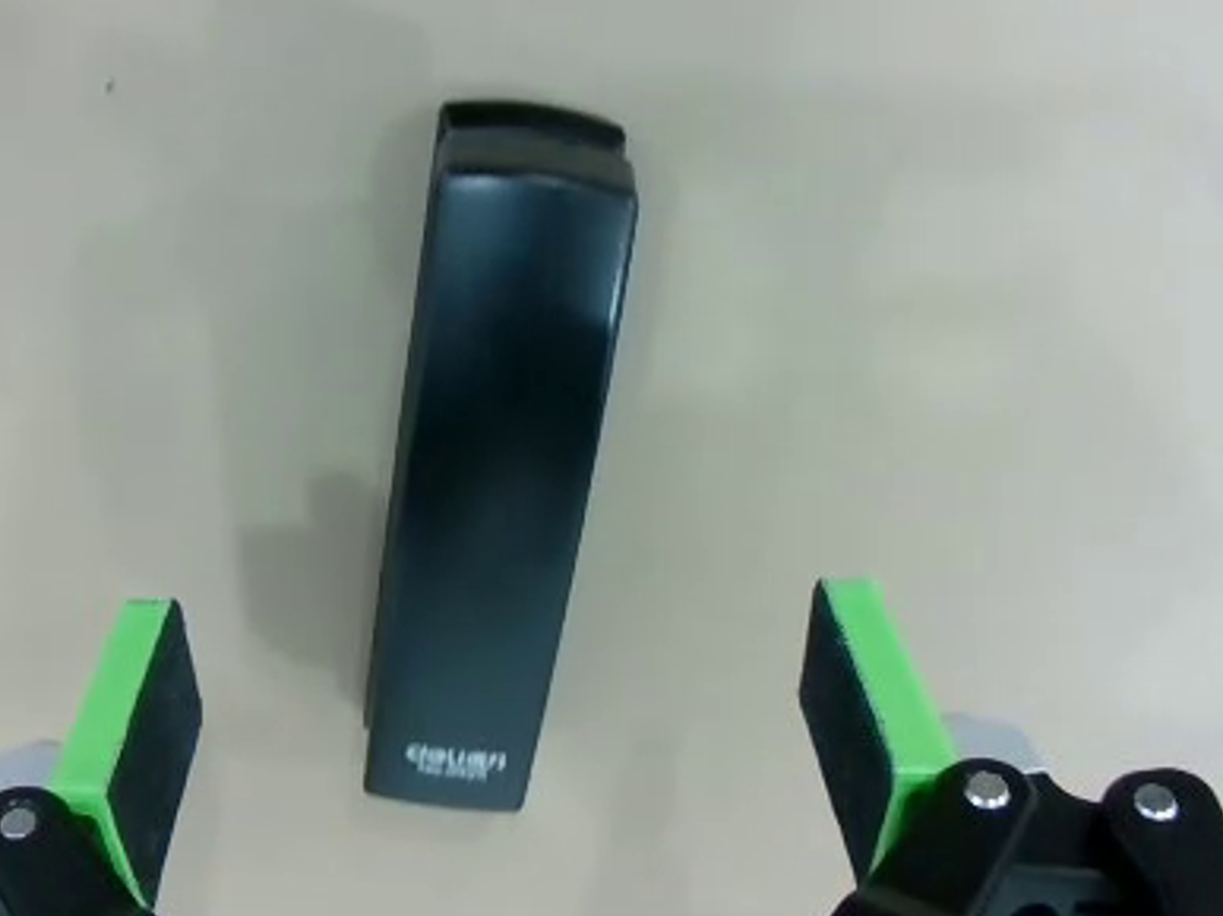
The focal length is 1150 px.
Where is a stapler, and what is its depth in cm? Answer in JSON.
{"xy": [510, 443], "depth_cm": 15.9}
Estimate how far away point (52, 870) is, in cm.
8.9
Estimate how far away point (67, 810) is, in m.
0.098
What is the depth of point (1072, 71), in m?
0.200
